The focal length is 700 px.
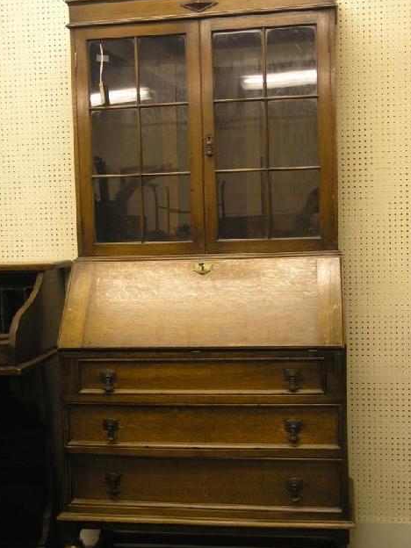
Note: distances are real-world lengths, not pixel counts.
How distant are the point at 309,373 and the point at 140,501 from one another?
845mm

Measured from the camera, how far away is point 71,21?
298cm

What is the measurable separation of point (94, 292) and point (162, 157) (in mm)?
634

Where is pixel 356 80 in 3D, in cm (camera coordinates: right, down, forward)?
(68, -87, 317)

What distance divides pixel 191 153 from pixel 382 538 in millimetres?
1953

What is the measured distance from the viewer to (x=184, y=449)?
2728 millimetres

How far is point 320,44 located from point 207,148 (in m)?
0.61

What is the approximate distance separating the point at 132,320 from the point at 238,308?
0.43m

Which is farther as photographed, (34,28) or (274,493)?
(34,28)

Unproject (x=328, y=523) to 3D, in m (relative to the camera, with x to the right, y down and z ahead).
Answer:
(0.46, 0.94, 2.63)

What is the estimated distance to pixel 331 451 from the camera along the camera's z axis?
264cm

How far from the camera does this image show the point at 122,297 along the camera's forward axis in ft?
9.50

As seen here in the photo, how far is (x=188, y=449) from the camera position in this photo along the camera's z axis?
8.94 ft

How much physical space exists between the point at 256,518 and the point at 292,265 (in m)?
1.00

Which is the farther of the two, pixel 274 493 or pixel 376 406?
pixel 376 406

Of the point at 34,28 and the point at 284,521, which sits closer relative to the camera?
the point at 284,521

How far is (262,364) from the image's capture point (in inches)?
106

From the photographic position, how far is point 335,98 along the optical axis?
9.28 feet

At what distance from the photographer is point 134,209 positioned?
118 inches

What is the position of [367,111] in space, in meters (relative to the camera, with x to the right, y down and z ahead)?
(0.73, -0.73, 3.17)

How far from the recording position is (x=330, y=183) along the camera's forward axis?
2.83 m
